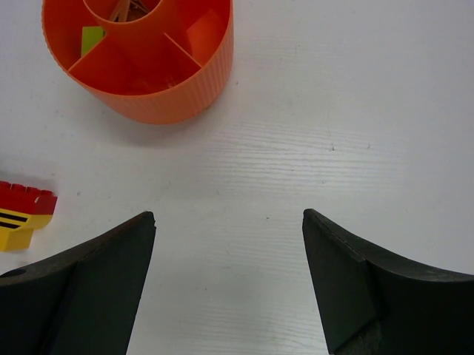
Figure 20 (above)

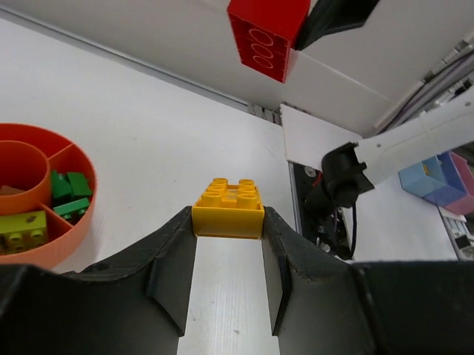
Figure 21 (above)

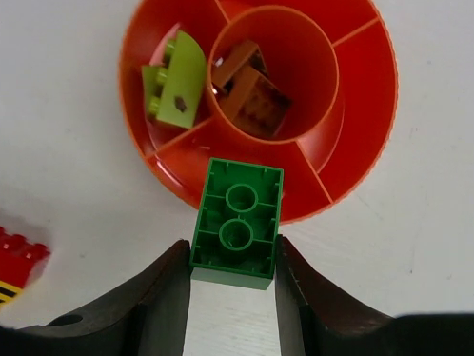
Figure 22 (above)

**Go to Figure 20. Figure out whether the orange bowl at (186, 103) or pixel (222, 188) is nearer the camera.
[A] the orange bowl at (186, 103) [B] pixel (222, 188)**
A

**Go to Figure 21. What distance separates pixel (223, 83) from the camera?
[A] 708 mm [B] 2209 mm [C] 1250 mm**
A

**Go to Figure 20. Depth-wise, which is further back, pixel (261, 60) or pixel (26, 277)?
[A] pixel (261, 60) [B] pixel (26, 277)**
A

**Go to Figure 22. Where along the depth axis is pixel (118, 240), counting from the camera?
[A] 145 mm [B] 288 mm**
B

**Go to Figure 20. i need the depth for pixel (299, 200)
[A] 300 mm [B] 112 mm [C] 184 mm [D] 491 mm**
A

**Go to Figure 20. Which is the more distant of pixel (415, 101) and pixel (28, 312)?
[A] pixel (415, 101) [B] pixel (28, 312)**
A

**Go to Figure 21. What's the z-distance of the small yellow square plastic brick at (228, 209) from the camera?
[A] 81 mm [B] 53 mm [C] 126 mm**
C

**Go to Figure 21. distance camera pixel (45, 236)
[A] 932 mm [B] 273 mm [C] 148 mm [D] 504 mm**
B

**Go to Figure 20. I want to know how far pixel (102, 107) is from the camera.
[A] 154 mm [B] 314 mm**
B

